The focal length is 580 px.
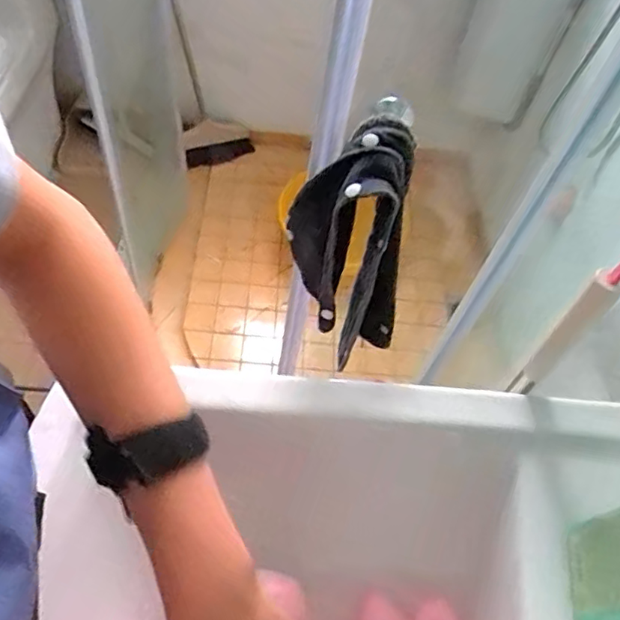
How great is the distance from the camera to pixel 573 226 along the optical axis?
1482mm

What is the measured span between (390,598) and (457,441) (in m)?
0.138

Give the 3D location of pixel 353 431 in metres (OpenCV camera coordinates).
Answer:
(0.034, 0.095, 0.454)

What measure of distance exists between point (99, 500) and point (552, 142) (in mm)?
852

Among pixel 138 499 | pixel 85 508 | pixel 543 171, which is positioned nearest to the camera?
pixel 138 499

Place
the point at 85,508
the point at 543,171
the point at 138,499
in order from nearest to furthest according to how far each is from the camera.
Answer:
1. the point at 138,499
2. the point at 85,508
3. the point at 543,171

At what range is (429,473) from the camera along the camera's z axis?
46.3 cm

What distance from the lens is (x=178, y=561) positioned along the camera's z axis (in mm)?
285

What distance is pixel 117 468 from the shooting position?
29.8 cm

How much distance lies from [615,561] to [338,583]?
0.203 meters

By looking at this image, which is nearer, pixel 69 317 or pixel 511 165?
pixel 69 317

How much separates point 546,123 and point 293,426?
27.76 inches

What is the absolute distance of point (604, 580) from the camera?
38.4 centimetres

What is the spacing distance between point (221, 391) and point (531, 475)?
25.6cm

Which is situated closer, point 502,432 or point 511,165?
point 502,432

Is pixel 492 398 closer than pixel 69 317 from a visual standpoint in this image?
No

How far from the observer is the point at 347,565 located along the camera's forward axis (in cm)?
46.6

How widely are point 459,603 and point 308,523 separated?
0.138 meters

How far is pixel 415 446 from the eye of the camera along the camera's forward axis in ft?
1.503

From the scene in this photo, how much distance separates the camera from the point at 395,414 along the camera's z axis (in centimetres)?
46.1

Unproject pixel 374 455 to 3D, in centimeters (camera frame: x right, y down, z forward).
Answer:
(5.1, 11.5, 45.8)

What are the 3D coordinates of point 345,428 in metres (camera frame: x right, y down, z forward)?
(0.028, 0.093, 0.453)

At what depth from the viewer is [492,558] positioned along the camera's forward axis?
1.539 ft
